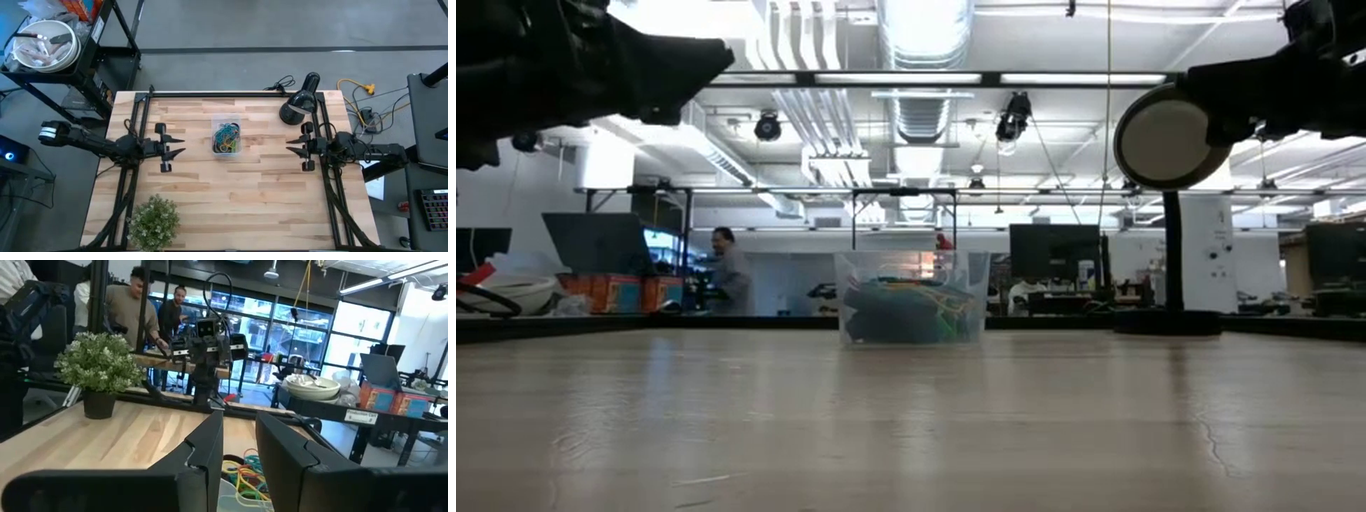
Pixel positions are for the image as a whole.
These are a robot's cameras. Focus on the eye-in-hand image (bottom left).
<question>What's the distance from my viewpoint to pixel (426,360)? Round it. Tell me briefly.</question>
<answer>I'd estimate 3.7 m.</answer>
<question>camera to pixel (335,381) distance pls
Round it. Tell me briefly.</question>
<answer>1.4 m.</answer>
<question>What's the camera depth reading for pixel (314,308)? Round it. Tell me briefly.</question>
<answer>Pixel (314,308) sits about 4.4 m away.</answer>
